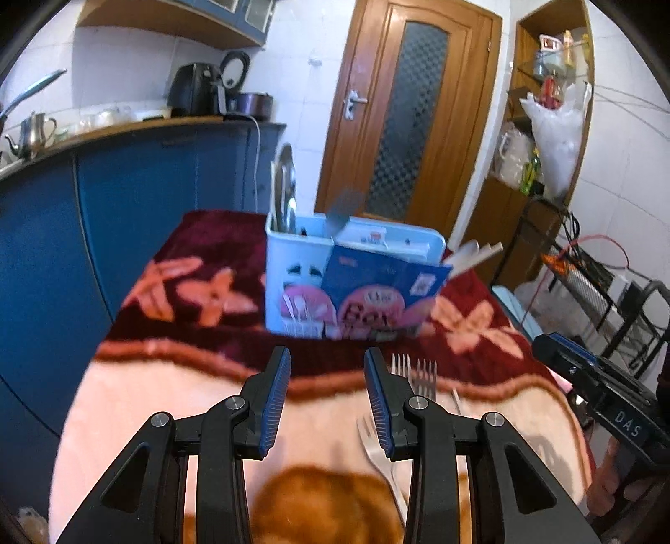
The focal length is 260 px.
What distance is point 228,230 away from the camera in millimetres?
430

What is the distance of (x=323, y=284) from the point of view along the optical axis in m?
0.224

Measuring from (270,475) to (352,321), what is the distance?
0.162 m

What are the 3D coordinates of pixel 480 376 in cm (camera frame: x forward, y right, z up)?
(25.3, 17.6, -10.5)

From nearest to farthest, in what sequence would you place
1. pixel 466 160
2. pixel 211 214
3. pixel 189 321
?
pixel 189 321
pixel 211 214
pixel 466 160

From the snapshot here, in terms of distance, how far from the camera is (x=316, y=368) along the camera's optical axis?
0.234m

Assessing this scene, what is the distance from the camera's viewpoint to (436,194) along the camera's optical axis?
53.69 inches

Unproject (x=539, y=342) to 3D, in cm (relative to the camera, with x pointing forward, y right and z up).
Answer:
(13.1, 14.4, -3.9)

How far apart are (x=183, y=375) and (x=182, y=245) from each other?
0.810 ft

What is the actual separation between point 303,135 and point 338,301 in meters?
1.413

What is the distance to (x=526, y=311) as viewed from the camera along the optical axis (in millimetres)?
498

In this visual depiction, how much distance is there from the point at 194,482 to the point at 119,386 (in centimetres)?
11.2

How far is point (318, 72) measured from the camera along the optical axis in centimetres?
108.9

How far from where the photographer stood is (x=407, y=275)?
0.728ft

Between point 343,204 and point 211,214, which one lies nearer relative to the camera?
point 343,204

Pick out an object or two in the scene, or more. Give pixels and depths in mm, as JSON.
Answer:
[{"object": "light blue utensil holder", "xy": [302, 272], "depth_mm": 223}, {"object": "wooden door", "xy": [411, 117], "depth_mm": 1149}, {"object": "forks", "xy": [419, 373], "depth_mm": 240}]

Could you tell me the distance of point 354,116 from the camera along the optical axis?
1192mm
